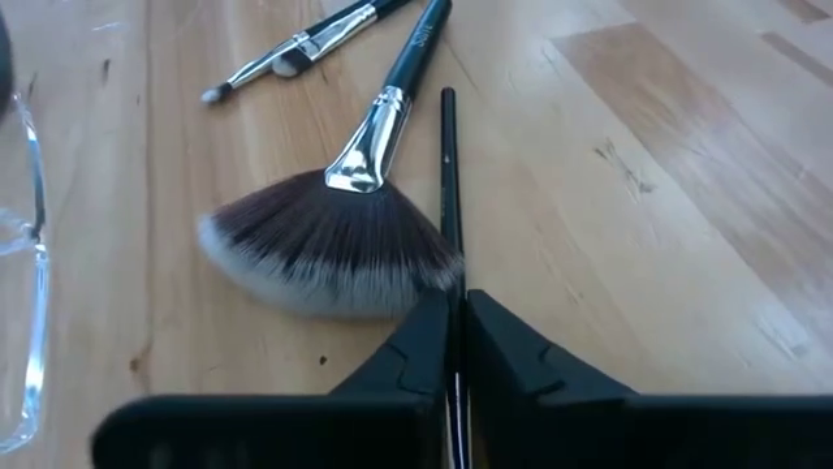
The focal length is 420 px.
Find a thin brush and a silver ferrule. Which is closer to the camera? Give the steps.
Thin brush: at (293, 56), depth ≈ 16.6 cm
Silver ferrule: at (357, 173), depth ≈ 12.9 cm
Depths: 12.9 < 16.6
Answer: silver ferrule
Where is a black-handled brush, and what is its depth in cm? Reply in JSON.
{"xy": [449, 175], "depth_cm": 13.6}
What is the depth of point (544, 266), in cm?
12.3
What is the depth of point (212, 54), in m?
0.17
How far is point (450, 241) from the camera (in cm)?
12.1
